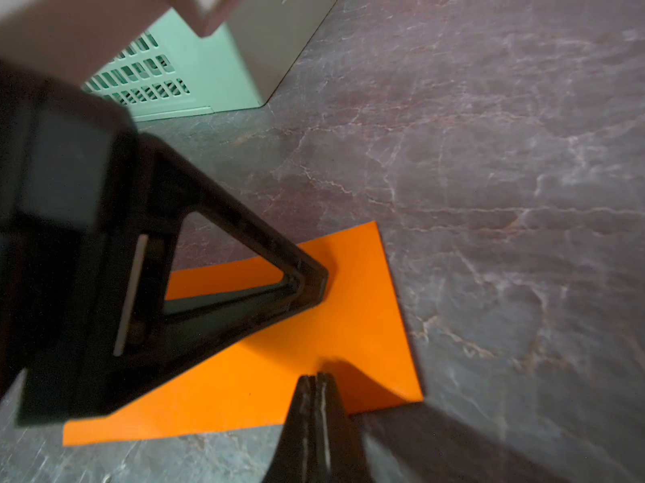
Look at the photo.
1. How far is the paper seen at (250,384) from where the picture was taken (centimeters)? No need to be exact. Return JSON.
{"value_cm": 11}
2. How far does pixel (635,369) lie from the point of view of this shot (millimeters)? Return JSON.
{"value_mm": 80}
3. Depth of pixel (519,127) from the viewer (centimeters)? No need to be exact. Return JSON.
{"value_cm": 14}
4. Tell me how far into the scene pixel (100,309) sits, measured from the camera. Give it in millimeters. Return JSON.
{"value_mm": 58}
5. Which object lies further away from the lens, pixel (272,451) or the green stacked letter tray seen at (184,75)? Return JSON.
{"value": "green stacked letter tray seen at (184,75)"}
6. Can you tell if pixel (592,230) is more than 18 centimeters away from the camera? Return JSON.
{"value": false}
